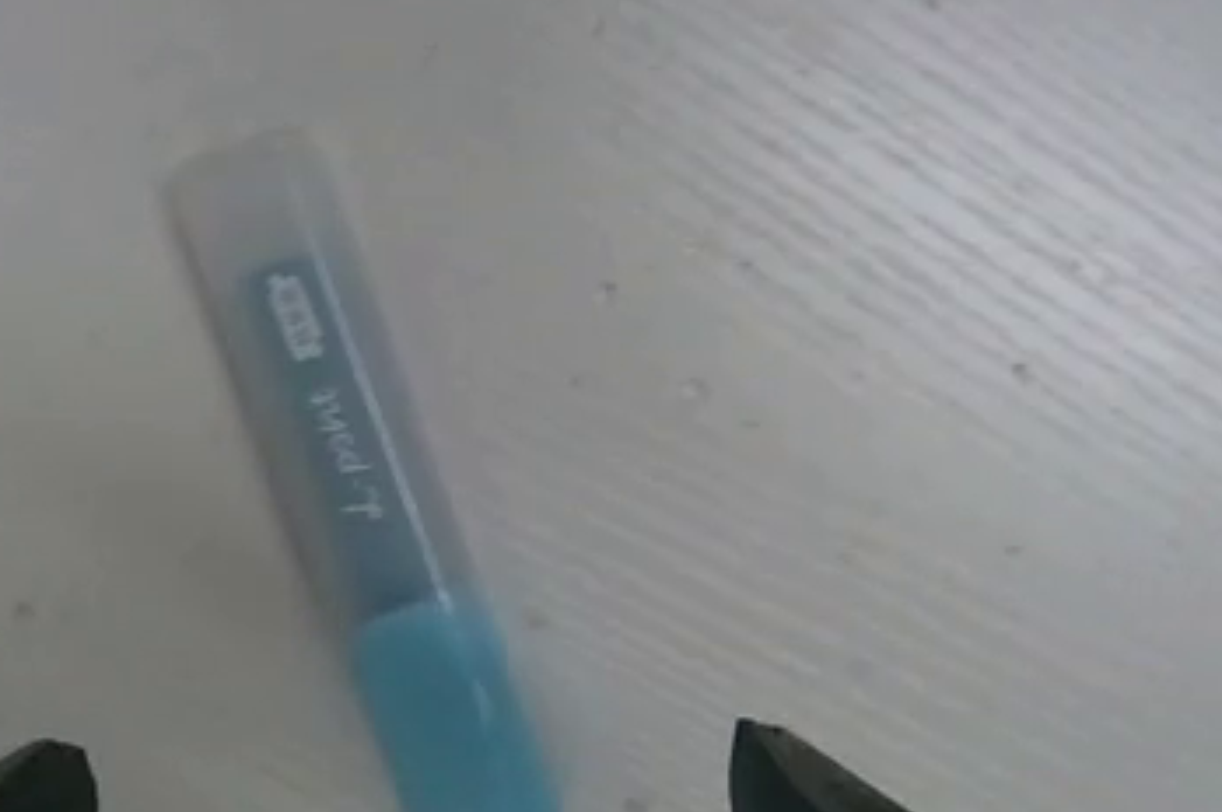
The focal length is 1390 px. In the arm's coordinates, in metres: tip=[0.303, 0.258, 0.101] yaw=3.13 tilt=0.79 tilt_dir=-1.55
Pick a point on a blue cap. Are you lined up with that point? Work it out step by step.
Blue cap: pixel (456, 733)
Where the gripper would land if lowered straight down: (442, 677)
Error right in the picture: about 0.001 m
Error up in the picture: about -0.008 m
Picture right, in the arm's axes = (cos(yaw), sin(yaw)) = (cos(3.13), sin(3.13)) = (-1.000, 0.012)
Picture up, in the arm's axes = (-sin(yaw), cos(yaw)) = (-0.012, -1.000)
Move = error right * picture right + error up * picture up = 0.001 * (-1.000, 0.012) + (-0.008) * (-0.012, -1.000) = (-0.001, 0.008) m
Target = tip + move = (0.303, 0.258) + (-0.001, 0.008) = (0.302, 0.266) m
Distance to move = sqrt((-0.001)^2 + 0.008^2) = 0.008 m
Lined up (within 0.02 m)? 0.008 < 0.02, so yes
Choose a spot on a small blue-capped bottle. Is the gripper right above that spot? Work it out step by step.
Small blue-capped bottle: pixel (253, 204)
Where the gripper would land if lowered straight down: (442, 677)
Error right in the picture: about -0.029 m
Error up in the picture: about 0.073 m
Picture right, in the arm's axes = (cos(yaw), sin(yaw)) = (cos(3.13), sin(3.13)) = (-1.000, 0.012)
Picture up, in the arm's axes = (-sin(yaw), cos(yaw)) = (-0.012, -1.000)
Move = error right * picture right + error up * picture up = -0.029 * (-1.000, 0.012) + 0.073 * (-0.012, -1.000) = (0.028, -0.073) m
Target = tip + move = (0.303, 0.258) + (0.028, -0.073) = (0.331, 0.185) m
Distance to move = sqrt(0.028^2 + (-0.073)^2) = 0.078 m
Lined up (within 0.02 m)? 0.078 >= 0.02, so no
